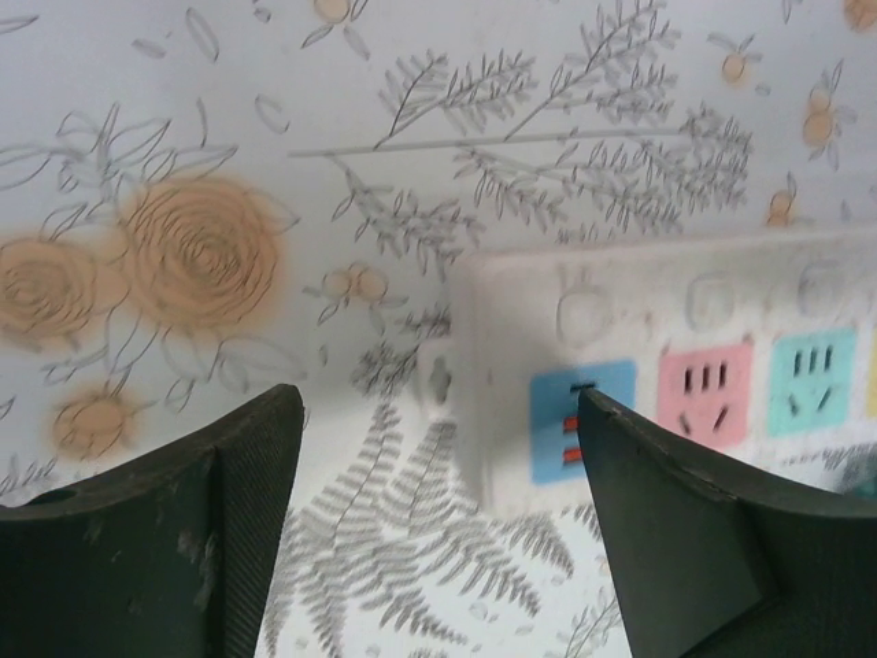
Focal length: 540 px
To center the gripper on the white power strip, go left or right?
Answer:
right
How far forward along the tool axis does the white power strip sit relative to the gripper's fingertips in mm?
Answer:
23 mm
